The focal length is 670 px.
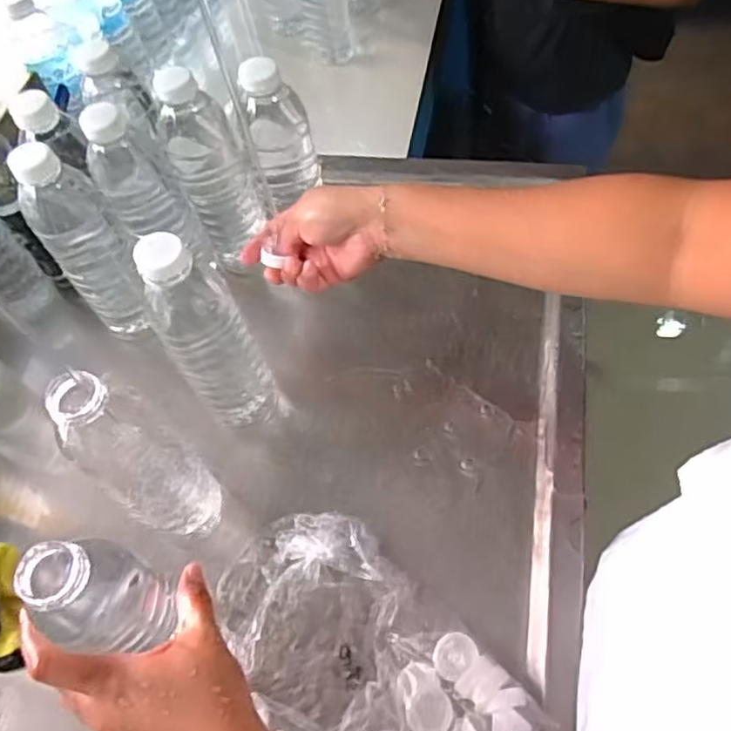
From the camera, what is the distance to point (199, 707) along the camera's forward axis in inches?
14.21

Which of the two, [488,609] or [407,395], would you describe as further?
[407,395]

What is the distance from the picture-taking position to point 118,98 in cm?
58.8

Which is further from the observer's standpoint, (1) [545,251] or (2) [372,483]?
(2) [372,483]

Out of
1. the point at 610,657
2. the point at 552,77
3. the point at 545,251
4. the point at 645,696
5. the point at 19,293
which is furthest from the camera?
the point at 552,77

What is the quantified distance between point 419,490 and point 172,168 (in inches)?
13.94

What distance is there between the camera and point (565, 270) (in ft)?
1.501

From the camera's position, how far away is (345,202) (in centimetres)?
50.7

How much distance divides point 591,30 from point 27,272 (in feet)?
2.459

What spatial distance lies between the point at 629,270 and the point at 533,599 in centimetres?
25.3

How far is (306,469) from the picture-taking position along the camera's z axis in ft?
1.899

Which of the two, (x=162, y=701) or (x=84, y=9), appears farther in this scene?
(x=84, y=9)

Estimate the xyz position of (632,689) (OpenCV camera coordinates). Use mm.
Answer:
(143, 172, 344)

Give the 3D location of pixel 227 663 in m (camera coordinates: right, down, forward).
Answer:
(-0.077, 0.169, 0.384)

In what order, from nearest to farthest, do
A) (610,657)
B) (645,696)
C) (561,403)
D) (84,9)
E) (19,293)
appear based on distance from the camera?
(645,696)
(610,657)
(561,403)
(19,293)
(84,9)

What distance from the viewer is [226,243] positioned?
0.650m

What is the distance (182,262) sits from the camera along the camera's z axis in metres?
0.438

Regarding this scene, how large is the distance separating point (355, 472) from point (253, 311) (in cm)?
23.3

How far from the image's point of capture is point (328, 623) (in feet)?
1.676

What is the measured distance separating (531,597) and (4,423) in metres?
0.528

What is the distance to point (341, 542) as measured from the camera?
0.525 m

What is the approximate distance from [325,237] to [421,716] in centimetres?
35.0

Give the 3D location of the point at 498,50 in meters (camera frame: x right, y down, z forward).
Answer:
(0.187, -0.436, 0.911)
